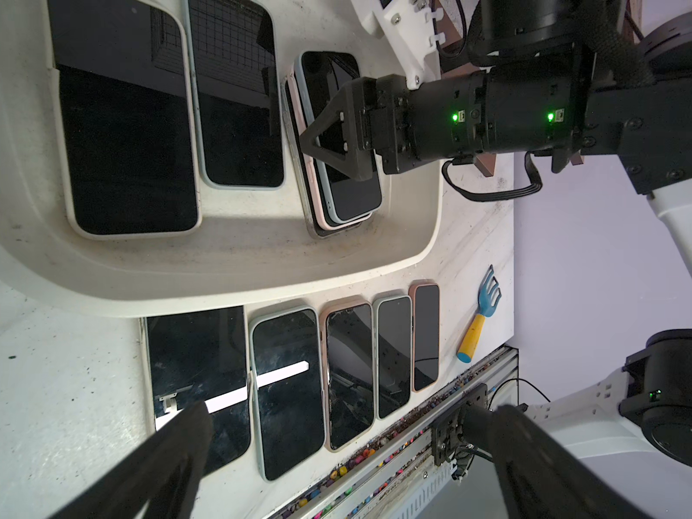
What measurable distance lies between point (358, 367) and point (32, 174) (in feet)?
1.05

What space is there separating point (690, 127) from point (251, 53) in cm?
30.1

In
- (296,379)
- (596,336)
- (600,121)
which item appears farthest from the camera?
(596,336)

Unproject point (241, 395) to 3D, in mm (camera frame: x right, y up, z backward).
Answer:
(-91, -111, -260)

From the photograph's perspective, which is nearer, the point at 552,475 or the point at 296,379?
the point at 552,475

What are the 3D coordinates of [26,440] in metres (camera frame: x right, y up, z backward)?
(-0.192, -0.102, -0.181)

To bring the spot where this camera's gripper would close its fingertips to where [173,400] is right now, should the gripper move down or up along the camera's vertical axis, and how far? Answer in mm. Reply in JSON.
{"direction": "down", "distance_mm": 51}

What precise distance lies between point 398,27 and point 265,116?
0.13m

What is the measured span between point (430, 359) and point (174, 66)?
1.503ft

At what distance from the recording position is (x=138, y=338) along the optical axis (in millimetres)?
217

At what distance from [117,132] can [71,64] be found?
4.0 centimetres

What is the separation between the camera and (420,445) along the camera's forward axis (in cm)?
46.5

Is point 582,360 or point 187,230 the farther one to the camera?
point 582,360

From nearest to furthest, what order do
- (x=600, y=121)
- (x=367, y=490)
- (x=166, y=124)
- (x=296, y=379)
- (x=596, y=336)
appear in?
1. (x=600, y=121)
2. (x=166, y=124)
3. (x=296, y=379)
4. (x=367, y=490)
5. (x=596, y=336)

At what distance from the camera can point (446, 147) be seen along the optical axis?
0.21 m

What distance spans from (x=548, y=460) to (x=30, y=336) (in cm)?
26.5

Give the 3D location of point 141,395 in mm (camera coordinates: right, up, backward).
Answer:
(-150, -94, -220)

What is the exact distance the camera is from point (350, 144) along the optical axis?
22.7cm

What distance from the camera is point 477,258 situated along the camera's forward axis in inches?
23.06

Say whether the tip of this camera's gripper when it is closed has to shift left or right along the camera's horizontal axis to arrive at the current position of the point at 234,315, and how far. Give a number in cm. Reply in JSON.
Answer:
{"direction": "left", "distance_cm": 9.8}

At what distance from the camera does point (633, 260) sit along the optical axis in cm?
57.5

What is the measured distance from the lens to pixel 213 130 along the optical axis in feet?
0.79

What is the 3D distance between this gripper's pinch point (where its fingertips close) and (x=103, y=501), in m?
0.06

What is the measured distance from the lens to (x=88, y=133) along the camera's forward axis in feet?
0.62

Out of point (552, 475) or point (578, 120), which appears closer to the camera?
point (552, 475)

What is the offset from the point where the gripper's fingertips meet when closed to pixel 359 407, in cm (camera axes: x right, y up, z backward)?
(1.4, -12.0, -26.4)

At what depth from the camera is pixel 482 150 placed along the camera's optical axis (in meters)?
0.20
